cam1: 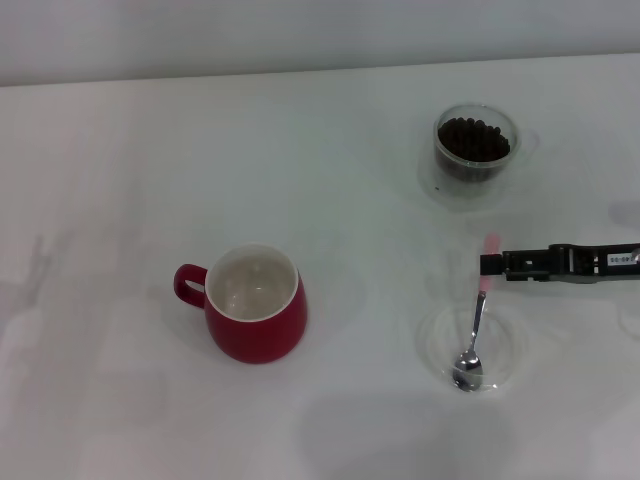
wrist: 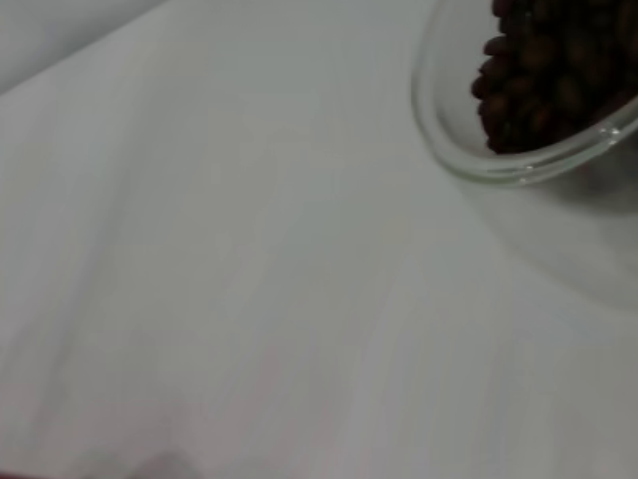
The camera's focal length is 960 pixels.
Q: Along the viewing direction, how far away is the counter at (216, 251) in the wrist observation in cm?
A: roughly 40.5 cm
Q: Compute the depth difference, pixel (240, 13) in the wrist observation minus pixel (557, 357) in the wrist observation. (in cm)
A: roughly 24.4 cm
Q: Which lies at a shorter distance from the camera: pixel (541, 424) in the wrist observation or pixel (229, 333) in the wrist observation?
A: pixel (541, 424) in the wrist observation
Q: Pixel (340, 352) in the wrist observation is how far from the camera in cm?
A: roughly 31.4 cm
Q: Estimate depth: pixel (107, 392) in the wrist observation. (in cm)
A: roughly 42.7 cm
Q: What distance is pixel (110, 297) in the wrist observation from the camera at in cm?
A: roughly 46.6 cm
